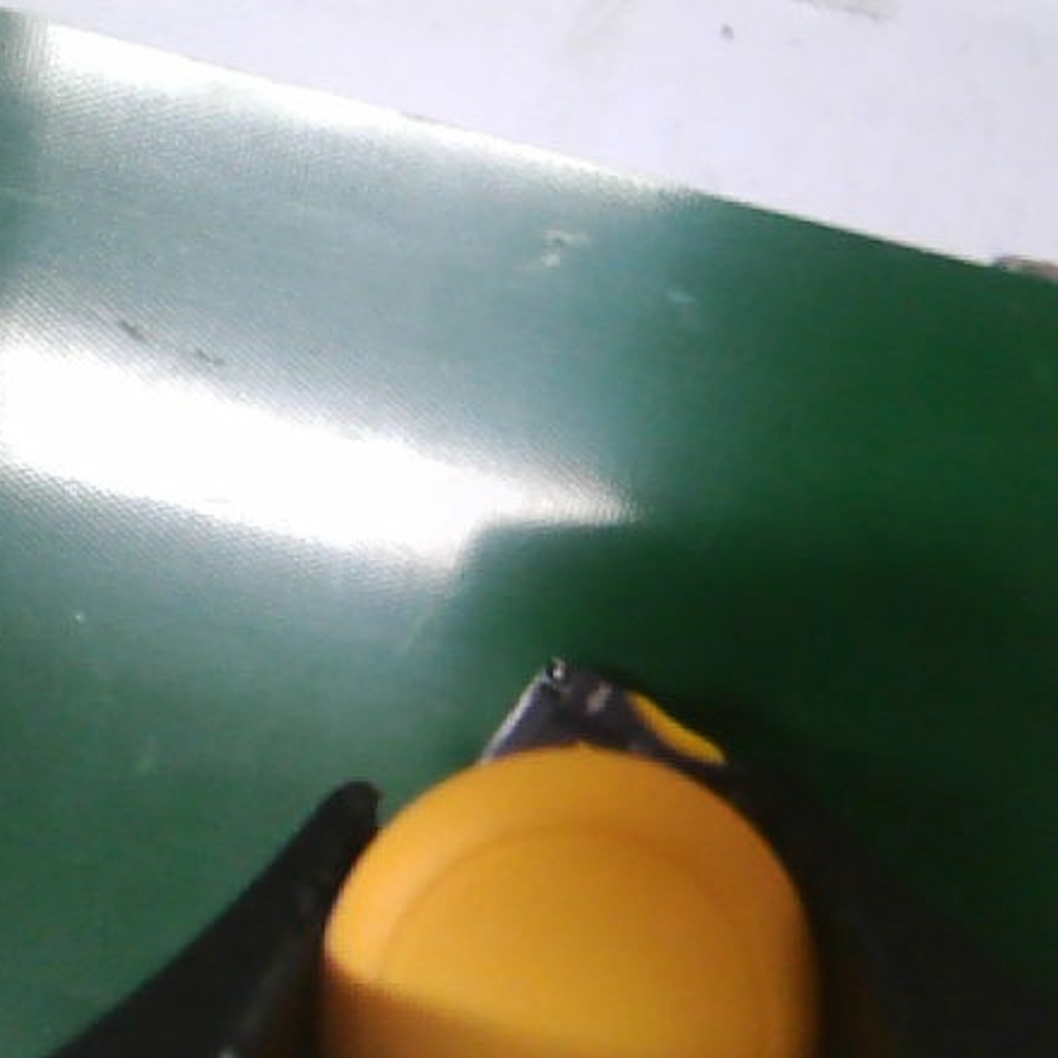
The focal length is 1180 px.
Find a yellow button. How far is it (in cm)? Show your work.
Location: (573, 967)
Edge pixels: (325, 950), (811, 950)
Span in the image = 811 - 325 = 486 px
Physical span: about 3.5 cm
Depth = focal length * physical span / span in the image = 1180 * 3.5 / 486 = 8.5 cm
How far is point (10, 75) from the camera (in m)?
0.170
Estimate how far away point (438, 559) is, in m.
0.165
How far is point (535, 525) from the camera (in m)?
0.165
